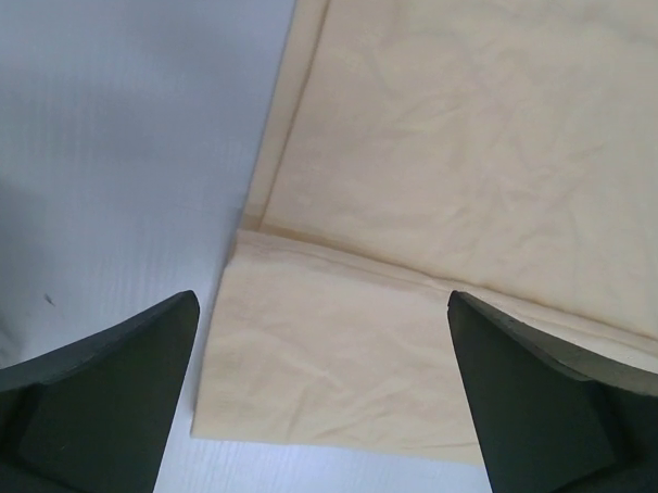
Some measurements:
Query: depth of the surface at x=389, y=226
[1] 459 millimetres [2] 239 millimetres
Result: [2] 239 millimetres
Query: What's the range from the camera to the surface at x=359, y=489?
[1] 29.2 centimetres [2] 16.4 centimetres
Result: [1] 29.2 centimetres
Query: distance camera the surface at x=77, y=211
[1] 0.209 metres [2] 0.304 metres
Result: [1] 0.209 metres
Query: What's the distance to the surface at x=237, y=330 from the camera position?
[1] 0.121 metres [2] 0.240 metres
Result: [2] 0.240 metres
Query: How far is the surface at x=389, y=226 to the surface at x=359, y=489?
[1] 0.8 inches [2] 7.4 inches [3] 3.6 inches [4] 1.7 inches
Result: [2] 7.4 inches
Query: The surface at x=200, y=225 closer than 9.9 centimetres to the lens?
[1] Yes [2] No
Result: [2] No
